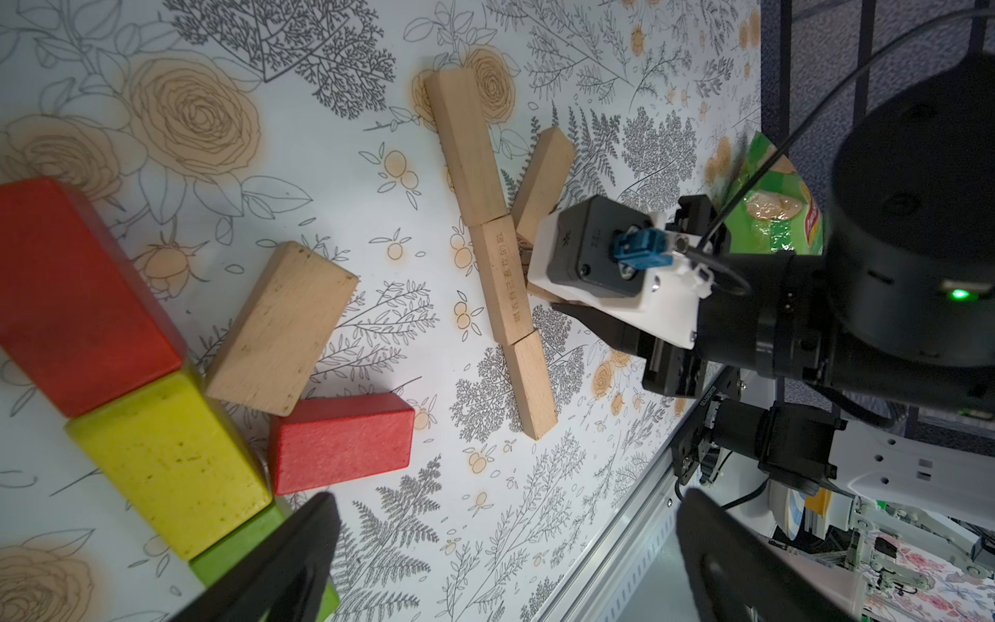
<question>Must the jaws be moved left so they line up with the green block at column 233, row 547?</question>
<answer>yes</answer>
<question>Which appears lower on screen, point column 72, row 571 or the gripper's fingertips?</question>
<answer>point column 72, row 571</answer>
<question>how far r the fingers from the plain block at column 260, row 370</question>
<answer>about 4.0 in</answer>
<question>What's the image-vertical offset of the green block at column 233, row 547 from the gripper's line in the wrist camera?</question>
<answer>down by 1.8 in</answer>
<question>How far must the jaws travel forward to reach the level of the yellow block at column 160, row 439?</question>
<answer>about 0.9 in</answer>
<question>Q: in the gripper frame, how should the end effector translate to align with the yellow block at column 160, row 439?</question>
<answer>left by 4.4 in and up by 0.0 in</answer>
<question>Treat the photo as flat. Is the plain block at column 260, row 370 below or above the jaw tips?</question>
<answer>above</answer>
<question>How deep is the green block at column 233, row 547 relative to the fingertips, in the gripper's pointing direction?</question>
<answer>about 0.7 in</answer>
